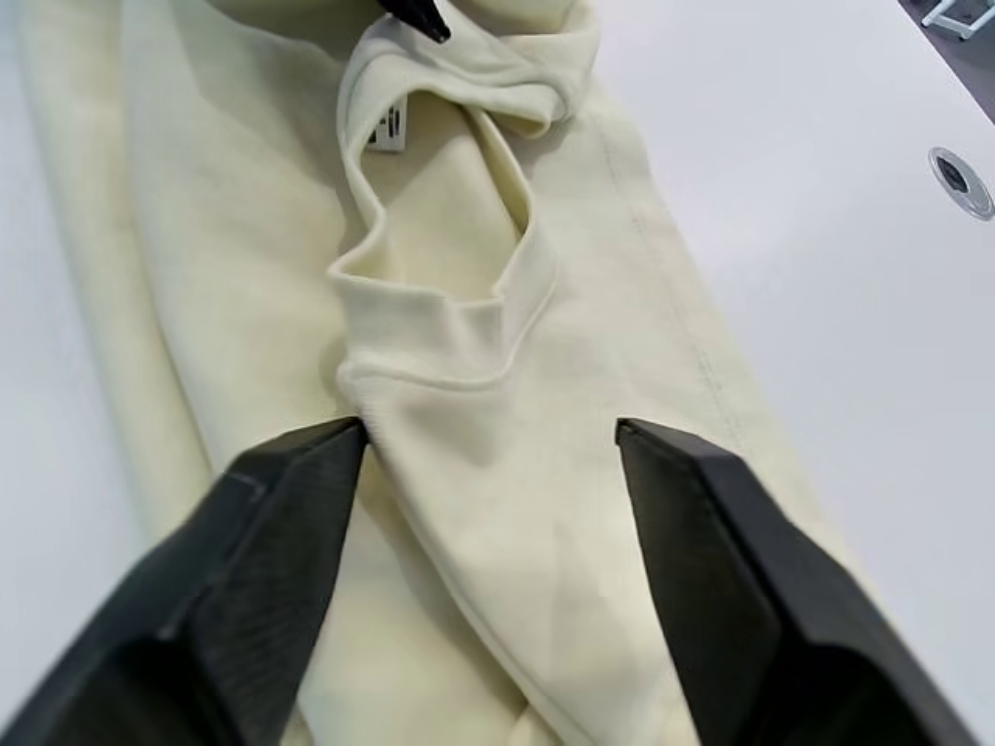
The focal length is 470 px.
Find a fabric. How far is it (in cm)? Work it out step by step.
Location: (499, 241)
Opposite edges: (134, 476), (671, 225)
Apparent size = sqrt((671 - 134)^2 + (476 - 225)^2) = 593 px
Actual size ≈ 18.8 cm
Distance = focal length * actual size / apparent size = 470 * 18.8 / 593 = 14.9 cm
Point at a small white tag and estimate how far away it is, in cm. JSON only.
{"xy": [389, 135], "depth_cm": 13.9}
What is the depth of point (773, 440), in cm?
16.3
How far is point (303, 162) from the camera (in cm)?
13.5
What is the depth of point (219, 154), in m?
0.12
